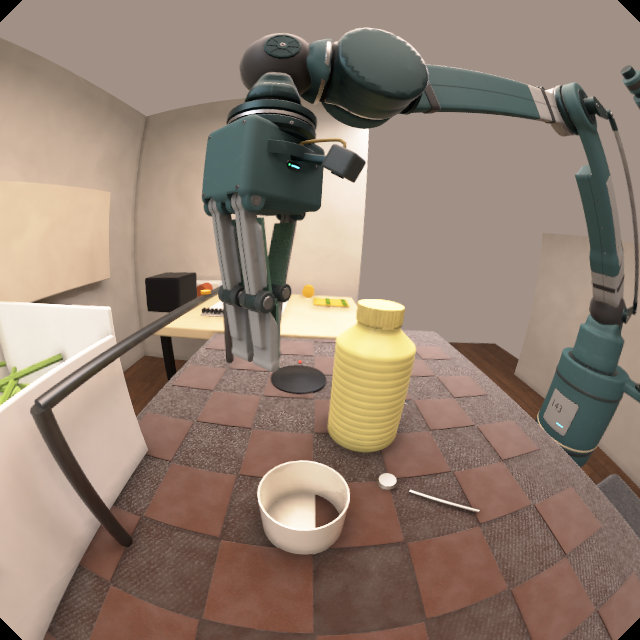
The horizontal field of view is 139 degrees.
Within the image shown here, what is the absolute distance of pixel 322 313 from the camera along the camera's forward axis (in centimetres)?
156.4

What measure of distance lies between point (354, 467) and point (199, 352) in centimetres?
75.4

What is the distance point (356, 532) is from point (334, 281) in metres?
1.98

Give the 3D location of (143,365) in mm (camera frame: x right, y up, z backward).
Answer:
(-1731, -446, -2158)

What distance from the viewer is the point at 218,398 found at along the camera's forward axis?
2.256 feet

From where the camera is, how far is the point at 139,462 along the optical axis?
40.7 cm

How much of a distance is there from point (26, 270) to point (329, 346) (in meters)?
1.77

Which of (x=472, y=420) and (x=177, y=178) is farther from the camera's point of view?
(x=177, y=178)

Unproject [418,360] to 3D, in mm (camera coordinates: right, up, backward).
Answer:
(404, -166, -1022)

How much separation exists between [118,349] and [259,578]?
1.290 ft

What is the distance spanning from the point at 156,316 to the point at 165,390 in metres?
1.94

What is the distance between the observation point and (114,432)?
0.34 meters

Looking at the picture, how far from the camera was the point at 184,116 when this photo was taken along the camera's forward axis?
1.69m

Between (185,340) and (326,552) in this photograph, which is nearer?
(326,552)

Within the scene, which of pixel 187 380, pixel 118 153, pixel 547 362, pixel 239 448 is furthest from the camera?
pixel 547 362

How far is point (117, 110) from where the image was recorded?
1.24m

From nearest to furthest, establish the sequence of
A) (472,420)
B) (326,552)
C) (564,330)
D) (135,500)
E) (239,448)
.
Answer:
(326,552), (135,500), (239,448), (472,420), (564,330)

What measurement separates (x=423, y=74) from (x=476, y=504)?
2.192 feet

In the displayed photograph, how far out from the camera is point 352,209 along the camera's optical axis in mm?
2016

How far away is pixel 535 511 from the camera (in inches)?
11.90

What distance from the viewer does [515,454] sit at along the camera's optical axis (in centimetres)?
47.2

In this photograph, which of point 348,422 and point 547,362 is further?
point 547,362

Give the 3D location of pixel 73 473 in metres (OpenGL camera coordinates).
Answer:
(-0.294, -0.183, -0.175)
